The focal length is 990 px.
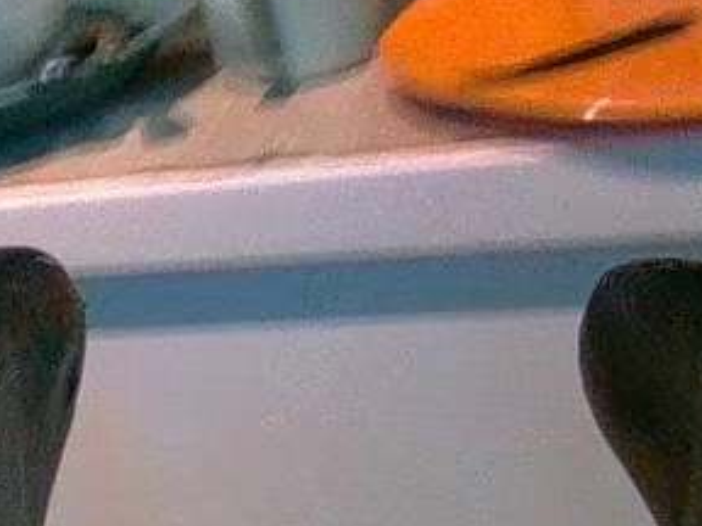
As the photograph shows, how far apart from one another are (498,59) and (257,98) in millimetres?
96

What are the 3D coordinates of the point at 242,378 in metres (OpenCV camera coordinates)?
(-0.047, 0.049, 0.421)

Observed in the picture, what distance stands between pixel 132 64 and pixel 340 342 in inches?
5.70

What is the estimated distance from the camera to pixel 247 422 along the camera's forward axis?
1.432 ft

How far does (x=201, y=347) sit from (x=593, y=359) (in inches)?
12.75

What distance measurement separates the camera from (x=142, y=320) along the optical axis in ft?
1.36

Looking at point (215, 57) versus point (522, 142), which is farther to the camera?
point (215, 57)

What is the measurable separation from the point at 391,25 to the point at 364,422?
17.3cm

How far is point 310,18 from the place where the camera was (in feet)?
1.28

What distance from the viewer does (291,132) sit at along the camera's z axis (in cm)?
36.4

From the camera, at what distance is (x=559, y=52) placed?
1.207 ft

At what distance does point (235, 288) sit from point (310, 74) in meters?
0.09

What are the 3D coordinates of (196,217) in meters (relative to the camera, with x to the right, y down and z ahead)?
(-0.057, -0.017, 0.358)

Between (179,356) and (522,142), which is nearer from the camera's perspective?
(522,142)

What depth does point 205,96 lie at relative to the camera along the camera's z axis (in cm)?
40.5

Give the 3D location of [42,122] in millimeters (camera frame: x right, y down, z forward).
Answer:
(-130, -59, 403)

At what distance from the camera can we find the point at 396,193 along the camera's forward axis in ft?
1.10

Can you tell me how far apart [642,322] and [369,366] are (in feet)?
1.02

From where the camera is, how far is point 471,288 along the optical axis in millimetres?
371

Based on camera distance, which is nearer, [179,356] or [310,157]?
[310,157]

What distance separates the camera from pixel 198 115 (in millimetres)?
391
